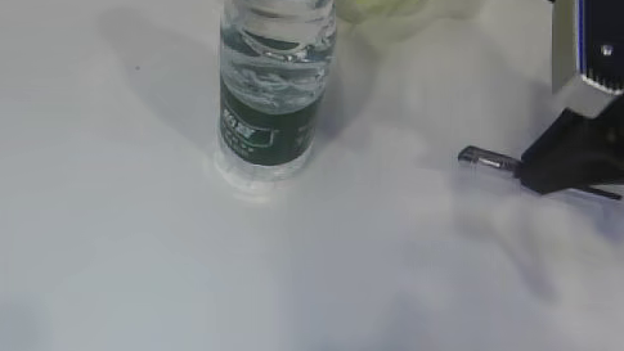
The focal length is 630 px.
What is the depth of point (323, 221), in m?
0.40
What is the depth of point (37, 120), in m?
0.40
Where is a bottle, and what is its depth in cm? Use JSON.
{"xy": [279, 10], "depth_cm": 28.0}
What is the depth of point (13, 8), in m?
0.42
